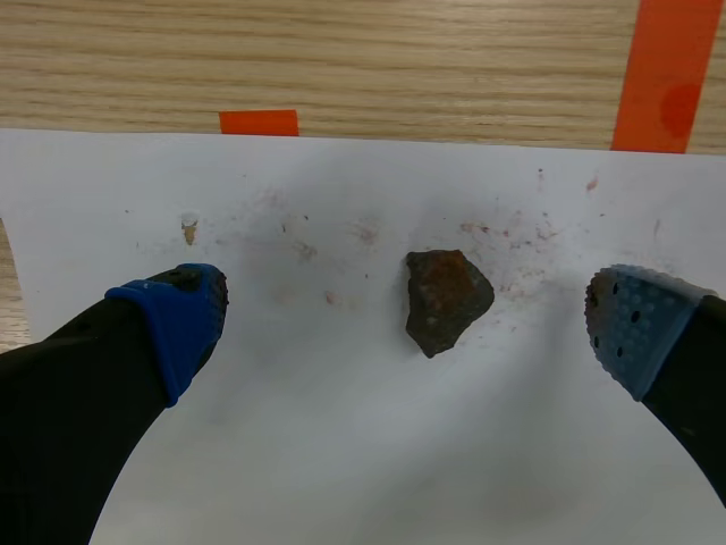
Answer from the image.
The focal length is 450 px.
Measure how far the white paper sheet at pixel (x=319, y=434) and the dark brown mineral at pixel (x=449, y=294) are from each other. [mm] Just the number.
67
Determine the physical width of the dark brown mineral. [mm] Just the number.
22
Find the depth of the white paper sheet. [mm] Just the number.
145
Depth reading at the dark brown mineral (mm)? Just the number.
113
